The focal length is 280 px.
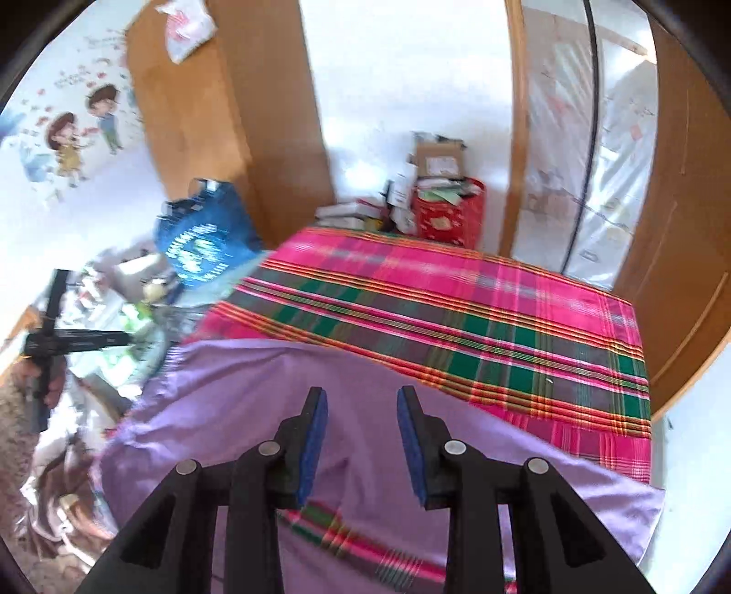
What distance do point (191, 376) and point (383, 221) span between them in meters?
1.26

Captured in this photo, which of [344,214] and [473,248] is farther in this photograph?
[344,214]

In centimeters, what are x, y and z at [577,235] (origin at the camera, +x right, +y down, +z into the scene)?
(122.5, -48.8, 120.1)

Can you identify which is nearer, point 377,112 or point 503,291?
point 503,291

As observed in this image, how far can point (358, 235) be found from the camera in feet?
1.91

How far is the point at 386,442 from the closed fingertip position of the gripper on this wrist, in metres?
0.17

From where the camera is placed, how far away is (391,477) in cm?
24.5

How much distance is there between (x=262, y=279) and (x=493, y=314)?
413 mm

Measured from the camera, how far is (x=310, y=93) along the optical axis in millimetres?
1018

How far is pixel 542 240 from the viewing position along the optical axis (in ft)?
4.39

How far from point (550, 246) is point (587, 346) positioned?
1364mm

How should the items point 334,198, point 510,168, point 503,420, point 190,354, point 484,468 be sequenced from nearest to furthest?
1. point 484,468
2. point 503,420
3. point 190,354
4. point 510,168
5. point 334,198

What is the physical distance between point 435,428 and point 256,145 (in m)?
1.18

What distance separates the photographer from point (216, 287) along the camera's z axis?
0.74 m

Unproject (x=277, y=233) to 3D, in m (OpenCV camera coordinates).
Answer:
(-0.388, -0.394, 1.186)

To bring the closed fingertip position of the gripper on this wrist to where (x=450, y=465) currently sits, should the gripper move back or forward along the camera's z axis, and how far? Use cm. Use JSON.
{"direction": "back", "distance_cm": 6.1}

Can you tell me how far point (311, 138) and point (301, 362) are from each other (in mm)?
1267

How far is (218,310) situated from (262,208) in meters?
0.75

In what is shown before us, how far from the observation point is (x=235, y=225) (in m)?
0.74

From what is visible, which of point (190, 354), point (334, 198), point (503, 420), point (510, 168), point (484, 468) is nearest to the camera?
point (484, 468)

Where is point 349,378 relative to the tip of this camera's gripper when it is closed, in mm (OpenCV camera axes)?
(-17, 31, 198)

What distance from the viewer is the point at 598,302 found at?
0.37 m

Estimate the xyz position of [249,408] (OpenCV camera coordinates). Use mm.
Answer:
(-140, 108, 315)

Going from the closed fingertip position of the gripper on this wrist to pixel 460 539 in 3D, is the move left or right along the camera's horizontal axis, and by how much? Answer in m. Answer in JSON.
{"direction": "right", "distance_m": 0.020}

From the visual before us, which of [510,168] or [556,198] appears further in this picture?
[556,198]

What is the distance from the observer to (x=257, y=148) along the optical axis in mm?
904

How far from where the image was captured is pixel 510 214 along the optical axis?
3.676ft
